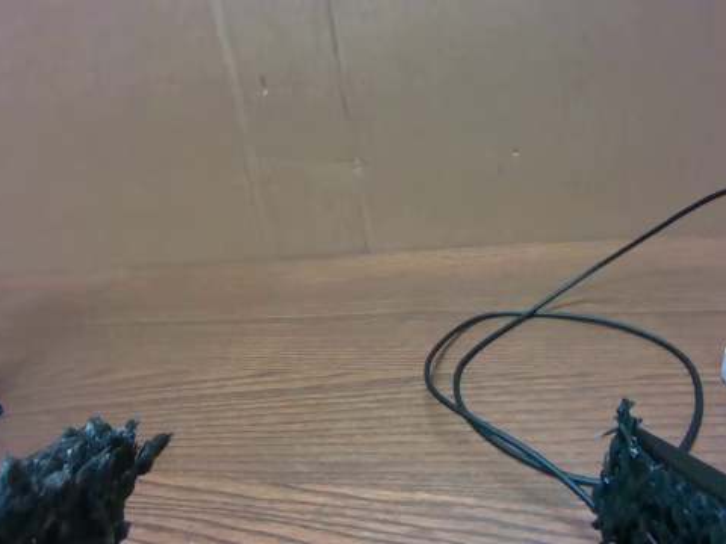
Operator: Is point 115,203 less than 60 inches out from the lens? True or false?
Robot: True.
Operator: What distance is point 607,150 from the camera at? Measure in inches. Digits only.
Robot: 21.3
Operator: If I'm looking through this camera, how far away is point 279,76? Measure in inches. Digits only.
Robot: 23.3
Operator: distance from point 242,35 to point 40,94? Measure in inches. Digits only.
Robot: 12.5
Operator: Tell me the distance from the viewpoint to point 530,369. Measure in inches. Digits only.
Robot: 15.4
